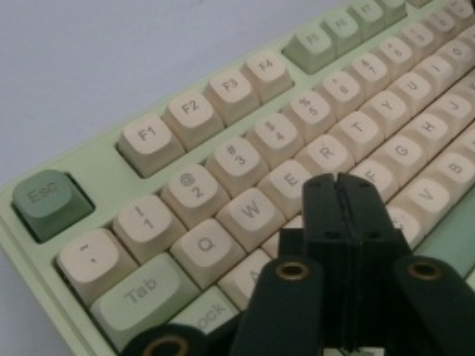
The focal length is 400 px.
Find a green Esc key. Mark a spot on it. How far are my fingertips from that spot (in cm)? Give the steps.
Where the fingertips would meet: at (328, 211), depth ≈ 11.4 cm
Green Esc key: at (52, 205), depth ≈ 12.4 cm
Forward = object depth - fingertip depth = 12.4 - 11.4 = 1.0 cm
Right of the fingertips ≈ -8.6 cm
Down from the fingertips ≈ -0.1 cm
Distance = √(forward² + right² + down²) = √(1.0² + (-8.6)² + (-0.1)²) = 8.7 cm
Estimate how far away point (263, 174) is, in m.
0.15
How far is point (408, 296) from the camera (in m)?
0.06
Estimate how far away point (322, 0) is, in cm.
26.4
